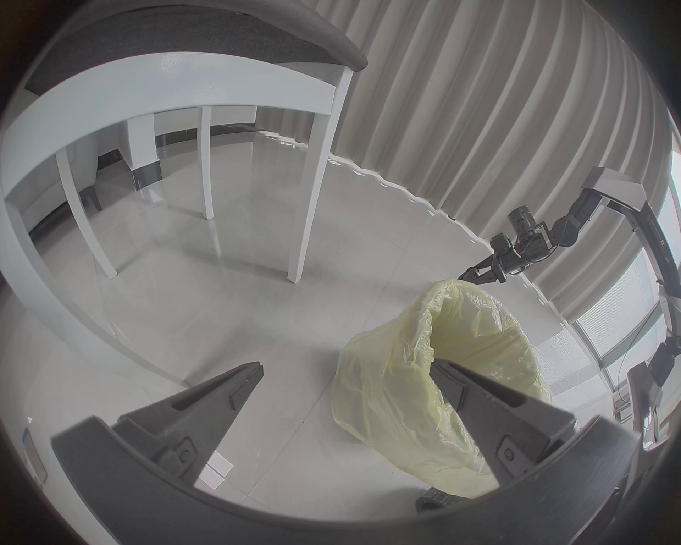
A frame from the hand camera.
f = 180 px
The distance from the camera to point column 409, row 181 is 1.189m.
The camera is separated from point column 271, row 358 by 0.314m.
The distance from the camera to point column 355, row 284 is 0.500m.
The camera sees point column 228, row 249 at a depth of 0.447m.
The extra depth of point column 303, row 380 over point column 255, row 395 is 0.042m.
